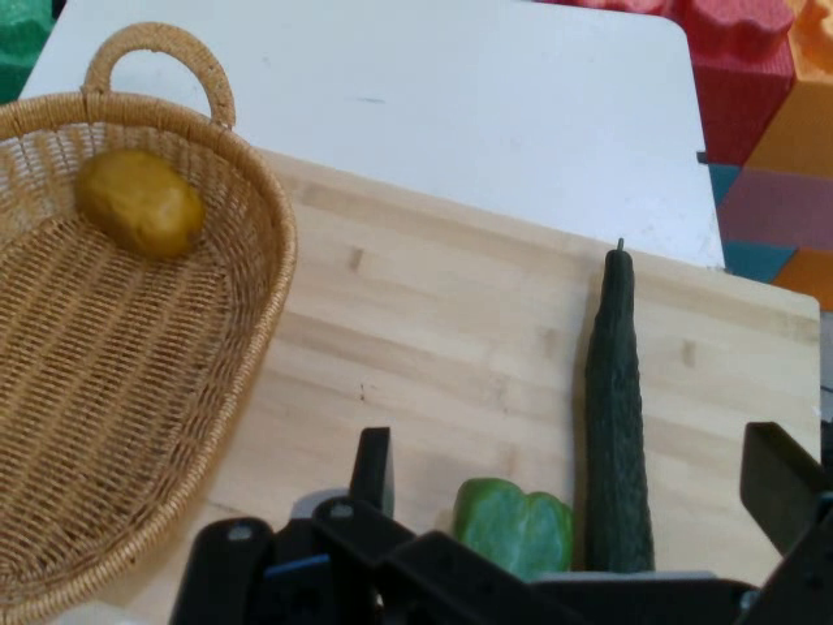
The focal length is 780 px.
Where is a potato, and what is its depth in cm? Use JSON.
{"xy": [138, 199], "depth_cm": 52.0}
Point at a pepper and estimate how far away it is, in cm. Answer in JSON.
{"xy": [513, 524], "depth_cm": 41.4}
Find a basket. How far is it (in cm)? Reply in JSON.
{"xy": [254, 280], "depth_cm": 54.6}
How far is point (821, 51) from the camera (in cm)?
93.0
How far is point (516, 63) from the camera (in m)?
0.747
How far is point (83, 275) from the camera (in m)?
0.544
